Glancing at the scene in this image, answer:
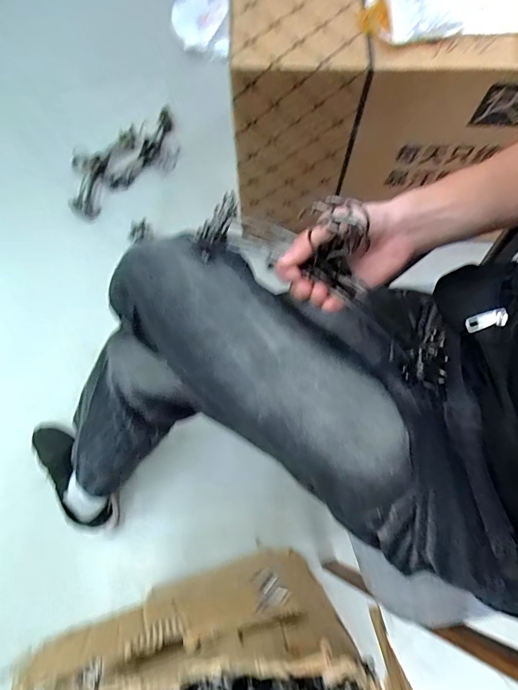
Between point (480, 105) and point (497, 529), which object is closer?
point (497, 529)

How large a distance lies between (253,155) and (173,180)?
0.511 meters

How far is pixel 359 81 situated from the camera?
0.644m

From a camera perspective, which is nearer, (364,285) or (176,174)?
(364,285)

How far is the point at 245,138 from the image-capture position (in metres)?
0.736

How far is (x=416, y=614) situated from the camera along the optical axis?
507 millimetres

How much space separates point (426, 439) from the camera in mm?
397

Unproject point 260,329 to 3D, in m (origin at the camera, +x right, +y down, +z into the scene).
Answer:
(0.002, -0.016, 0.396)

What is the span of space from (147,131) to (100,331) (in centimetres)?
78.6

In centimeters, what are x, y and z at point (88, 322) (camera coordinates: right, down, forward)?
(-66.6, -8.8, 155.2)

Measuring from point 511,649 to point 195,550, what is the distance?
25.86 inches

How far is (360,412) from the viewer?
15.00 inches

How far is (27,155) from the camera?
109.0 cm

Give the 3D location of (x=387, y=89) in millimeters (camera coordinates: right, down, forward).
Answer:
(213, -423, 656)

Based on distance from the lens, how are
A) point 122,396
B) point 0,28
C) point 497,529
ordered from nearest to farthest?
point 497,529 < point 122,396 < point 0,28

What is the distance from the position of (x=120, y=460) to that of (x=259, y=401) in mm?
390

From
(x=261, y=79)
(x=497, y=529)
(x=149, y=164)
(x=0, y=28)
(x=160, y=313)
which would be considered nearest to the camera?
(x=497, y=529)

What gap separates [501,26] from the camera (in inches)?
25.58

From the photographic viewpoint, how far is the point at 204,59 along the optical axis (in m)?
1.212

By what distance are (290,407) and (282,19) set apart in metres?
0.642

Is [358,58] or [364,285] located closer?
[364,285]

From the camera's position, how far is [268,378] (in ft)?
1.260

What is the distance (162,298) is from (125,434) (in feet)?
0.947
